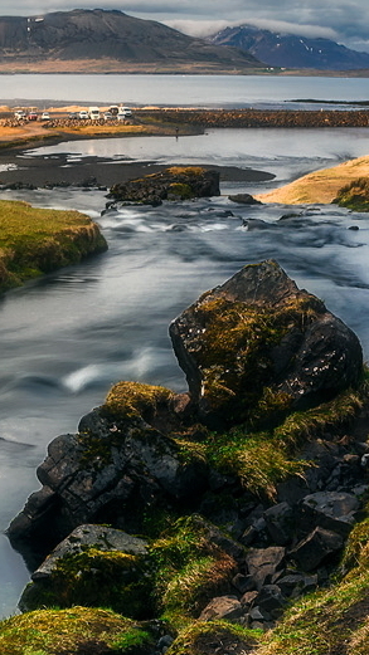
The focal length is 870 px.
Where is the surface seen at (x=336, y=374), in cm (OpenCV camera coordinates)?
(398, 117, 2337)

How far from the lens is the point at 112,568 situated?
16651 millimetres

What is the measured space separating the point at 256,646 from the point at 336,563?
3.85 m

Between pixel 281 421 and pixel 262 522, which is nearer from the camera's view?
pixel 262 522

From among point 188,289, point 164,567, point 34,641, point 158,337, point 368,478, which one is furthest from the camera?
point 188,289

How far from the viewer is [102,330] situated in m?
37.4

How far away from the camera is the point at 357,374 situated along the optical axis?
78.6 feet

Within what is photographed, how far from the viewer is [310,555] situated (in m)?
16.5

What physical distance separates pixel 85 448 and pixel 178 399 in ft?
18.0

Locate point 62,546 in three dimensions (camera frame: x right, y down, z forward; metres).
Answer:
(-2.32, 4.09, 17.11)

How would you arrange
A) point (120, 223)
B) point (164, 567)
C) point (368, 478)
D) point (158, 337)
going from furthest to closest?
point (120, 223) > point (158, 337) > point (368, 478) > point (164, 567)

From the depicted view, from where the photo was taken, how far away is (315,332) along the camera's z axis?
79.1ft

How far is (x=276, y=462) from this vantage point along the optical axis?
2060cm

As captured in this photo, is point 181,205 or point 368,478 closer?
point 368,478

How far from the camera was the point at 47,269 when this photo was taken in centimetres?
4750

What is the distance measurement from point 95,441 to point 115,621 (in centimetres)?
521

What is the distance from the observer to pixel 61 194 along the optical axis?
78.6m

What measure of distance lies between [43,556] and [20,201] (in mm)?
49760

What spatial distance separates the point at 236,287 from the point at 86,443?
831cm

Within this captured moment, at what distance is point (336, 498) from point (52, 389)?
1406 centimetres

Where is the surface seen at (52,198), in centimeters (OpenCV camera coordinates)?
(-1162, -1137, 7560)

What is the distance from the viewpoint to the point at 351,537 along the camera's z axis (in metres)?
16.5

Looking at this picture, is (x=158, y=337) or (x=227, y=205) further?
(x=227, y=205)
